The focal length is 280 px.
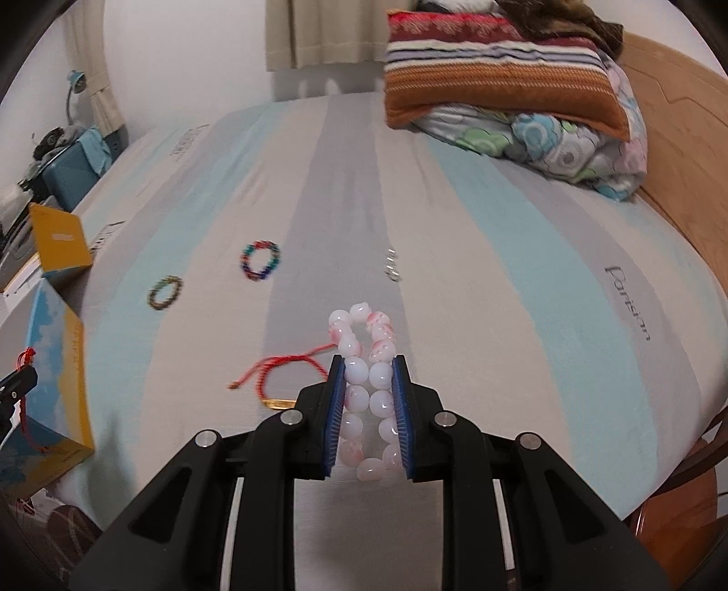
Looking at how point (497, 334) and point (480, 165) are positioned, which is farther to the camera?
point (480, 165)

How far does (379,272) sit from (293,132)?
62.2cm

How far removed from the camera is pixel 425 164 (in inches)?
22.22

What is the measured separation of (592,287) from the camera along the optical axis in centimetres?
31.6

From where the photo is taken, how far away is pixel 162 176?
24.09 inches

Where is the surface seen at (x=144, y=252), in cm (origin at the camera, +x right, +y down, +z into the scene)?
(-41.6, -8.1, 38.1)

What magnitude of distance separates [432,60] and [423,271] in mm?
625

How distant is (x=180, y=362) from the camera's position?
254 millimetres

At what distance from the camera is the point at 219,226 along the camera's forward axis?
16.33 inches

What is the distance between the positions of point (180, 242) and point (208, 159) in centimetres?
40.7

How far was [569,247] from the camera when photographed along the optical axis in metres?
0.374

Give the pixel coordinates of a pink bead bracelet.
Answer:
(364, 345)

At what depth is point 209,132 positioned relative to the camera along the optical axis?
0.757 meters

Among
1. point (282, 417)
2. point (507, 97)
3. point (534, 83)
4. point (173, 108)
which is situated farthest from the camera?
point (173, 108)

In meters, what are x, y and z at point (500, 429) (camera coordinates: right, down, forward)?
(0.118, 0.123, 0.218)

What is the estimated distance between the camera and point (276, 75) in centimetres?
82.4

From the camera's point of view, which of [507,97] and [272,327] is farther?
[507,97]

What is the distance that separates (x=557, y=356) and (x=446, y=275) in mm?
167
